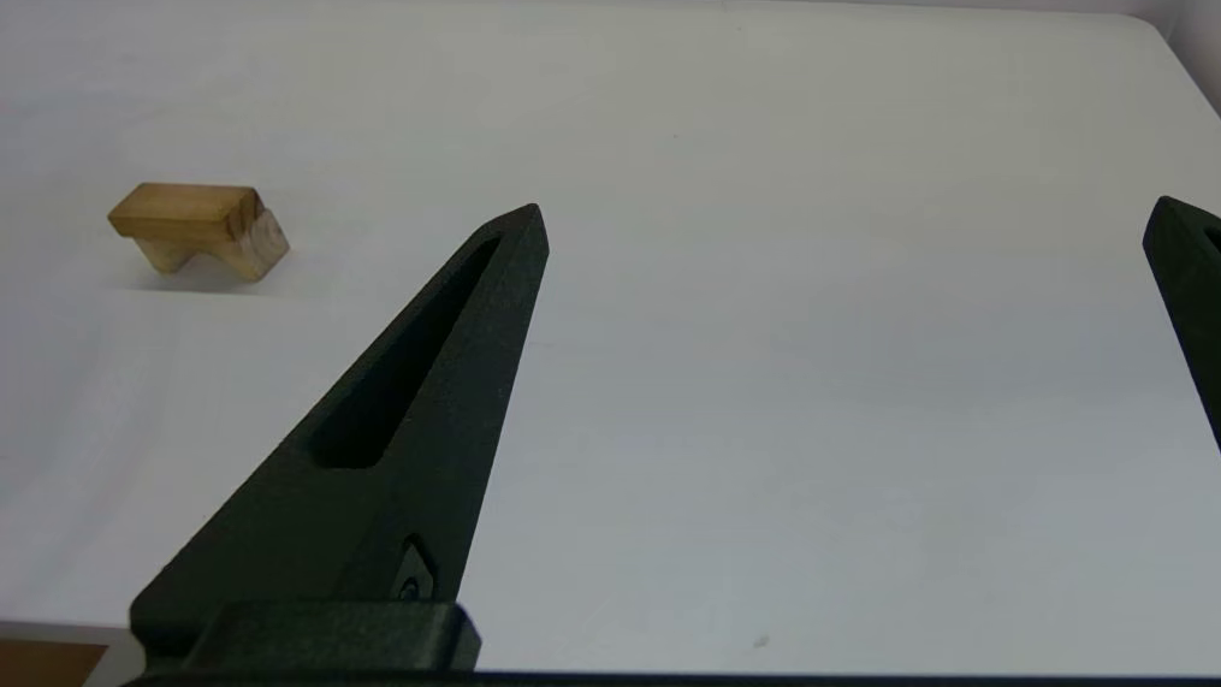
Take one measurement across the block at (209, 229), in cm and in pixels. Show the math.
Physical span ≈ 8.4 cm
Opposite edges: (109, 220), (284, 237)
Apparent span = √((284 − 109)² + (237 − 220)²) = 176 px
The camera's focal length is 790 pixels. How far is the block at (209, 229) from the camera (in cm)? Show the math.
Distance = focal length × physical span / apparent span = 790 × 8.4 / 176 = 37.7 cm
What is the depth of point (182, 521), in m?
0.300
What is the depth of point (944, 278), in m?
0.416
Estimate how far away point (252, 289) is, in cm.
40.2
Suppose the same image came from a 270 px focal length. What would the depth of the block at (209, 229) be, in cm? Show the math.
Distance = focal length × physical span / apparent span = 270 × 8.4 / 176 = 12.9 cm
